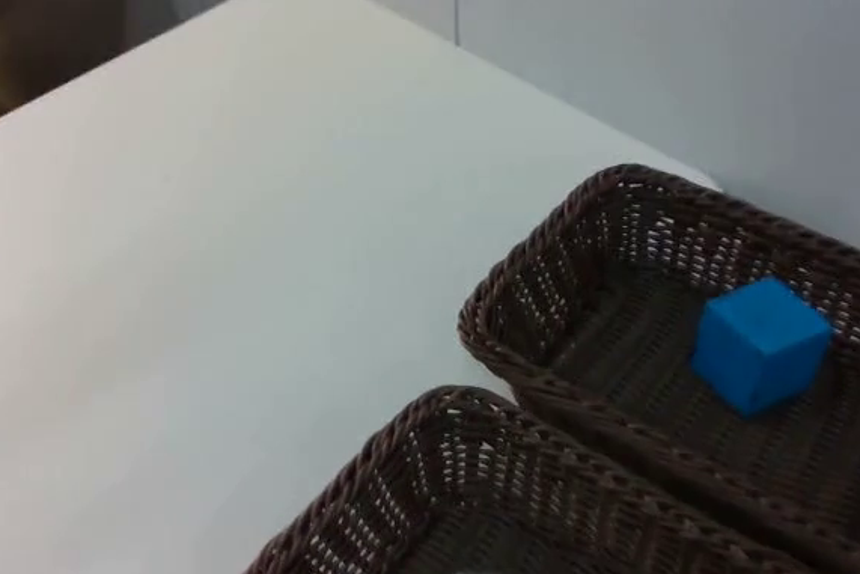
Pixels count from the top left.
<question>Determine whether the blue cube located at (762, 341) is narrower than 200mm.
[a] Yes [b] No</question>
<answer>a</answer>
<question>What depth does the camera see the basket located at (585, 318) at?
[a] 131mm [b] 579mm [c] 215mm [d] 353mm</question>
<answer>b</answer>
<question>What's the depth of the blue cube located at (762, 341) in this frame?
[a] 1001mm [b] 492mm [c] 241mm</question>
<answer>b</answer>
